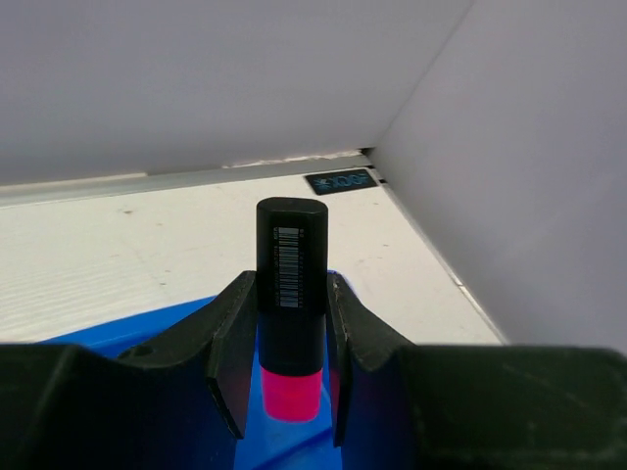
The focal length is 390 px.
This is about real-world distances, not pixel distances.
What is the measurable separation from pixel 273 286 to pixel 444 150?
438mm

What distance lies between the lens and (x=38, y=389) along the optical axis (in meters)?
0.03

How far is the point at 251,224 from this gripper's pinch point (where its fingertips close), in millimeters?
249

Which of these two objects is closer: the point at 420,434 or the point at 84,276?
the point at 420,434

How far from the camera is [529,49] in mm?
404

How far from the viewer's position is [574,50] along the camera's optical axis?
374mm

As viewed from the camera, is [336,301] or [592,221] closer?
[336,301]

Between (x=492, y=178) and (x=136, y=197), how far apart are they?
0.40 meters

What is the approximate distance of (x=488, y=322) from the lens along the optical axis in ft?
1.43

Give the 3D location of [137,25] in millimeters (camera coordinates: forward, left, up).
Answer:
(277, 123, 155)

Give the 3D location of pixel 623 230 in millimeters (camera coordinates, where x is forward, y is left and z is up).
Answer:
(371, -310, 8)

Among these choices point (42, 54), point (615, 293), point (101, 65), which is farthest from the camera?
point (615, 293)

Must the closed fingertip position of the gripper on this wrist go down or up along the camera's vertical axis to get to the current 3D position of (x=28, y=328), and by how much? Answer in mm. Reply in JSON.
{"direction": "down", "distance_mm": 44}

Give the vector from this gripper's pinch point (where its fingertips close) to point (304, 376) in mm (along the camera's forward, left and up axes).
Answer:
(2, -5, -37)

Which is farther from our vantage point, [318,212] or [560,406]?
[318,212]

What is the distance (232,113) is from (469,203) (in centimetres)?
31.3

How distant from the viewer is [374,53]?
1.397 feet

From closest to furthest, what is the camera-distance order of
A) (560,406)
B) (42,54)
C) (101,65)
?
(560,406), (42,54), (101,65)

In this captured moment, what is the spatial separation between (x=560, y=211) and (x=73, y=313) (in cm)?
46.9

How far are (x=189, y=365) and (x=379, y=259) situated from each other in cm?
38.3

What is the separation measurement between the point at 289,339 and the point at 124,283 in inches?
8.24

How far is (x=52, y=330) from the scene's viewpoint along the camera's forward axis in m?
0.26

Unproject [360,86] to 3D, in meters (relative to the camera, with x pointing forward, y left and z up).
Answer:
(0.462, -0.065, 0.183)

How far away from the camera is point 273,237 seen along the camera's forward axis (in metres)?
0.13

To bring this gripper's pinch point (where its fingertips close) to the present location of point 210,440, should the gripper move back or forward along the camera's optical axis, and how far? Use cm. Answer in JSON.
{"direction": "back", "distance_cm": 7.3}

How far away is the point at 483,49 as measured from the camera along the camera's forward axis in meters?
0.44

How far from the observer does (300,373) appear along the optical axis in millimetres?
150
